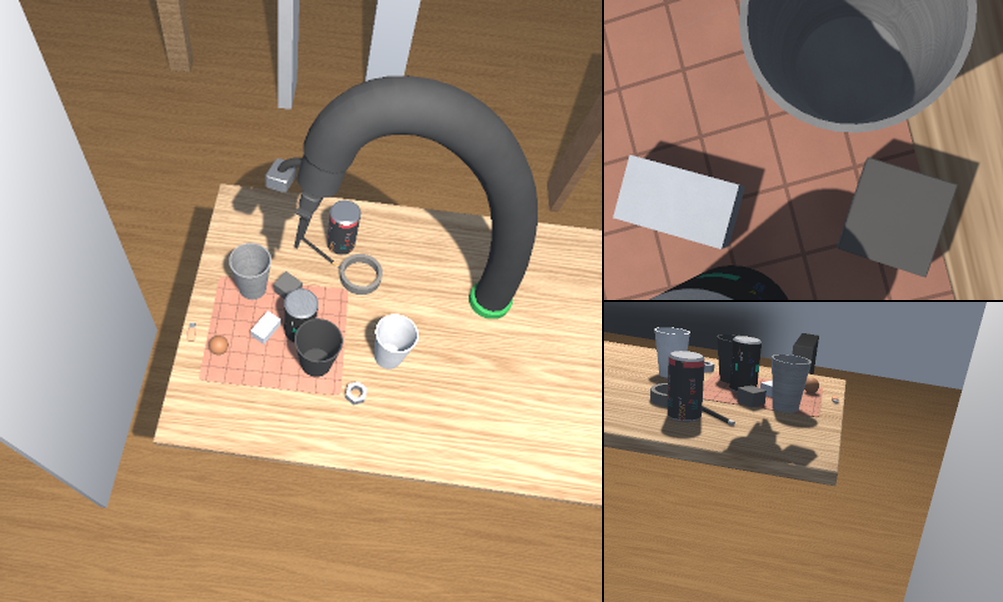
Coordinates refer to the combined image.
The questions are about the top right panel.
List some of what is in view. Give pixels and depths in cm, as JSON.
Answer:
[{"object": "block", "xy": [678, 202], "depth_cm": 36.0}, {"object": "cup", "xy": [857, 15], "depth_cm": 38.4}]

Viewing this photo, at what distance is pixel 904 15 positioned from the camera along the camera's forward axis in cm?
35.4

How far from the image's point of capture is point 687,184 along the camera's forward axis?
1.184 feet

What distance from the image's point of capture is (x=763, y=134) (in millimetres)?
388

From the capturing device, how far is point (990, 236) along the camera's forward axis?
0.38 m

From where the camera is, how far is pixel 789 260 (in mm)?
382
